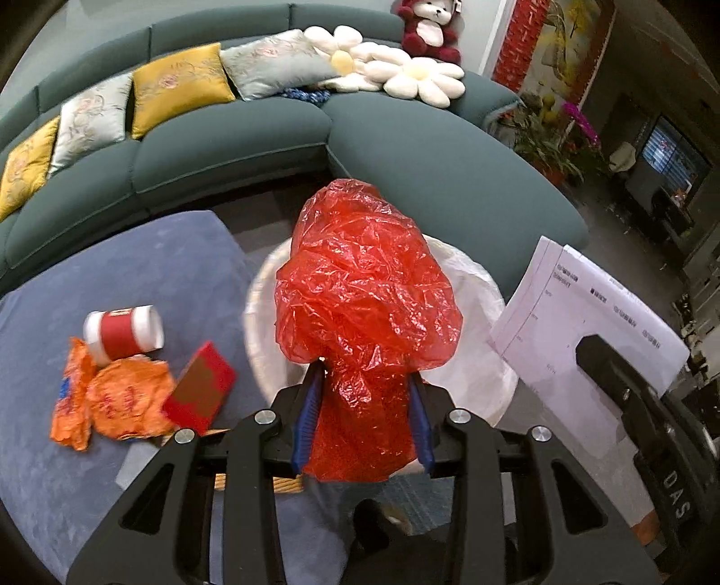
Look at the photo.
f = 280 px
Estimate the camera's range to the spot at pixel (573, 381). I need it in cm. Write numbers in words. eleven centimetres
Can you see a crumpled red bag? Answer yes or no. yes
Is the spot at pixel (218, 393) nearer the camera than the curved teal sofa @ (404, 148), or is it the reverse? the spot at pixel (218, 393)
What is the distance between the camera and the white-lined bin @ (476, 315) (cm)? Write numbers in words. twenty-eight centimetres
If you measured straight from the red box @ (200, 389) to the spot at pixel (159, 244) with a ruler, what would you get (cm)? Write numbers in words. twenty-seven centimetres
